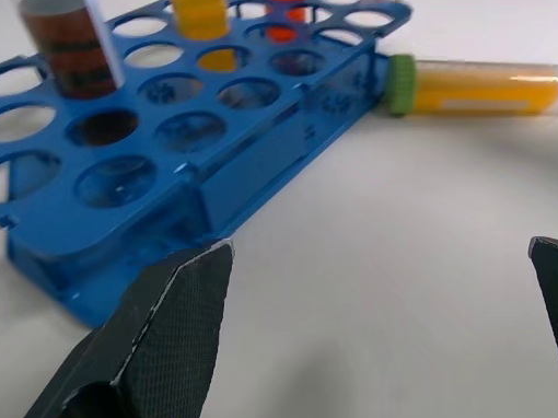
<question>Actual length of the green cap near column 399, row 95, please. Roughly is fine.</question>
<answer>About 3 cm</answer>
